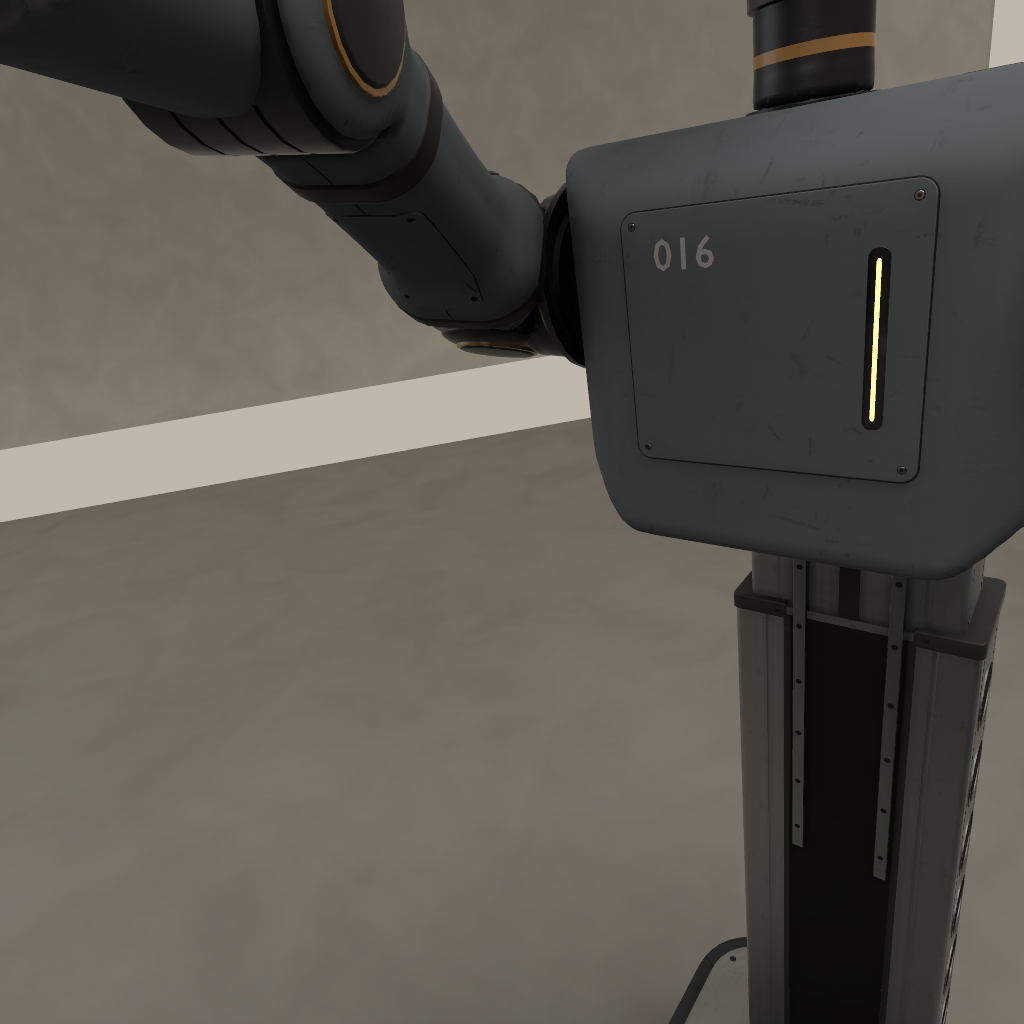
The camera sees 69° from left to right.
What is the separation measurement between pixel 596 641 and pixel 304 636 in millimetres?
1045

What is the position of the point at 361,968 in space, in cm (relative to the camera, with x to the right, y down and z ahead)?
(-29.0, 87.9, 141.9)

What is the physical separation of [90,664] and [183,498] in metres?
1.78

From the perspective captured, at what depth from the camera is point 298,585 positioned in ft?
9.84

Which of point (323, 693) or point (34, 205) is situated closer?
point (323, 693)

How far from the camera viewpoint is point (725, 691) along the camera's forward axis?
6.597 feet

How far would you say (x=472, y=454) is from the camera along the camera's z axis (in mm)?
4244

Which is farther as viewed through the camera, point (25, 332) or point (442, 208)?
point (25, 332)

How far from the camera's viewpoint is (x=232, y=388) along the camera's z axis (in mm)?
6265

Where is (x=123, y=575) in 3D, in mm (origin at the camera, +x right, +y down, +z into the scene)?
(-1769, 289, 3357)

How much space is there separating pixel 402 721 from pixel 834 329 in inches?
75.54

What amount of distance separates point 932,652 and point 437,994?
1.18 meters

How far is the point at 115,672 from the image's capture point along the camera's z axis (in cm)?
257.5

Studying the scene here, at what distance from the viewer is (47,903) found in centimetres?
167.6

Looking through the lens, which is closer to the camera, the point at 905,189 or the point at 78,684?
the point at 905,189

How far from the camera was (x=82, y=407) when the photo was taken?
616.9cm

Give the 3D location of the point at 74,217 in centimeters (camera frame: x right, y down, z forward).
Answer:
(-335.1, -225.5, 564.5)

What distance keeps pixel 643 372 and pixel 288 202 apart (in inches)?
241.17

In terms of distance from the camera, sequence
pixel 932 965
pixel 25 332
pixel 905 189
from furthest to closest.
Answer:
pixel 25 332, pixel 932 965, pixel 905 189

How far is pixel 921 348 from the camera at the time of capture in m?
0.34

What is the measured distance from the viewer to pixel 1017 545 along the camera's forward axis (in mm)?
2482

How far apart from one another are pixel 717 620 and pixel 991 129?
6.999 ft

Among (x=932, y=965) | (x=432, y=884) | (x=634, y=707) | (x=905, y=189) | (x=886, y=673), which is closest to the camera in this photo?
(x=905, y=189)
